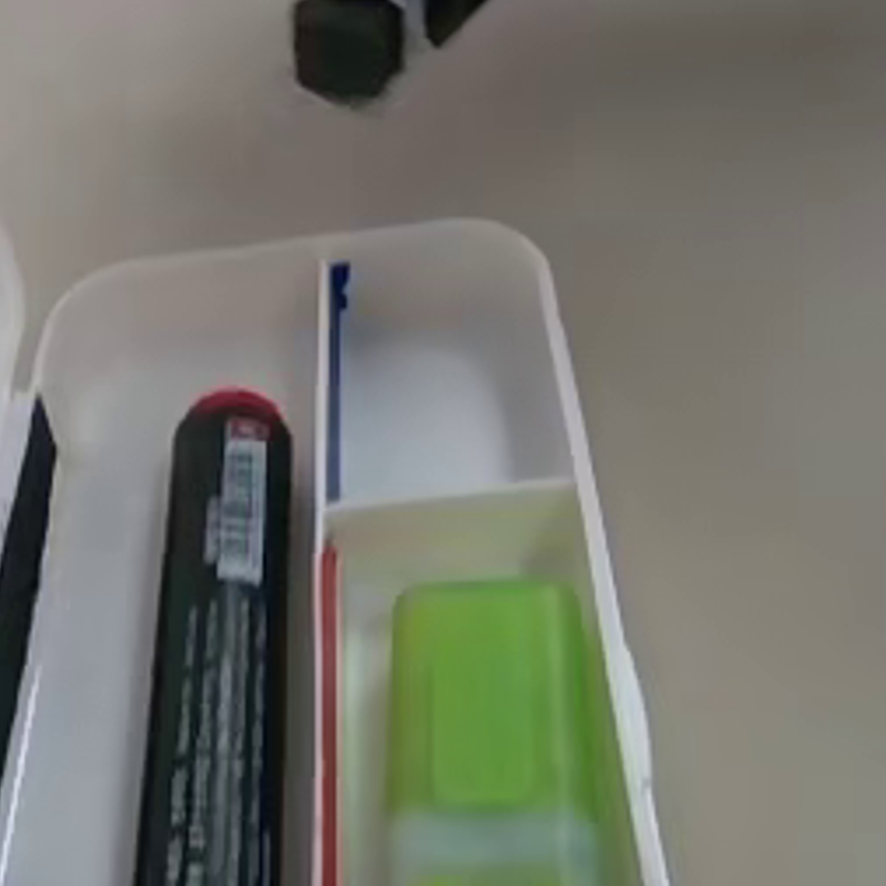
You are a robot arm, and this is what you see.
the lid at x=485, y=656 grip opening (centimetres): 2.5
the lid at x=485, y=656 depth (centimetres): 18.2
